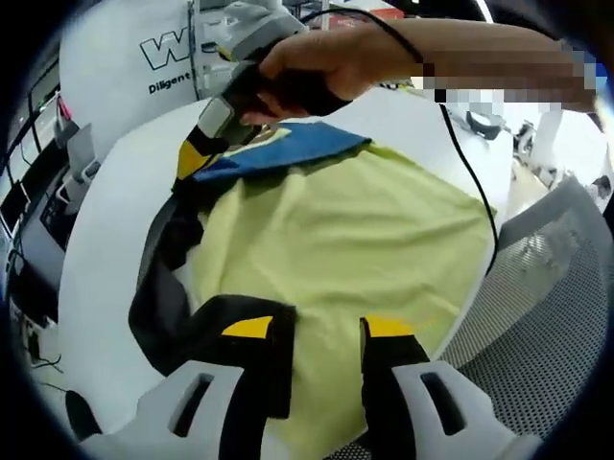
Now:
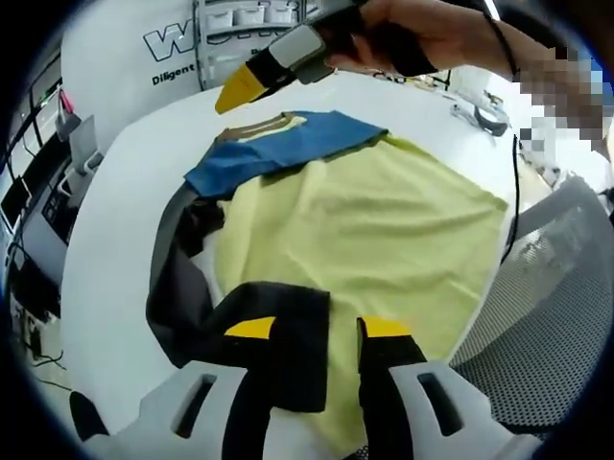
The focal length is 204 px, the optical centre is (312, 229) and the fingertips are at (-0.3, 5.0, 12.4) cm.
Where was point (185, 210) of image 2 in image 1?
[167, 225]
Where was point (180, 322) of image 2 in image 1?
[161, 331]
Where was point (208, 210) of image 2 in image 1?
[189, 225]
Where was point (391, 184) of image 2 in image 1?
[371, 195]
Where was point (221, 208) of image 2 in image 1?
[200, 222]
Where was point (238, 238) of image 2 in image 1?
[214, 252]
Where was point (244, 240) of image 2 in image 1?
[220, 254]
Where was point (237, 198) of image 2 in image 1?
[215, 213]
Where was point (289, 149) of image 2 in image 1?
[269, 160]
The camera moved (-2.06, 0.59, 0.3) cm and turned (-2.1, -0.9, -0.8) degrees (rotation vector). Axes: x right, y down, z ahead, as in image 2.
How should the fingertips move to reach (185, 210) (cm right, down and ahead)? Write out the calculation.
Same point in image 1: (167, 225)
Lens distortion: too large to triangulate
Estimated depth ≈ 15.4 cm
Right of the camera ≈ -11.1 cm
Down from the camera ≈ -1.7 cm
From the fingertips = (right, down, depth) − fingertips = (-11.1, -1.7, 15.4) − (-0.3, 5.0, 12.4) = (-10.8, -6.7, 3.0) cm
Is that point where the fingertips would close? no
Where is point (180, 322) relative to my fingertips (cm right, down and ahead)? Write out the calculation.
Same point in image 1: (161, 331)
Lens distortion: too large to triangulate
Estimated depth ≈ 9.7 cm
Right of the camera ≈ -8.1 cm
Down from the camera ≈ 5.7 cm
From the fingertips = (right, down, depth) − fingertips = (-8.1, 5.7, 9.7) − (-0.3, 5.0, 12.4) = (-7.8, 0.7, -2.7) cm
Is that point where the fingertips would close? no
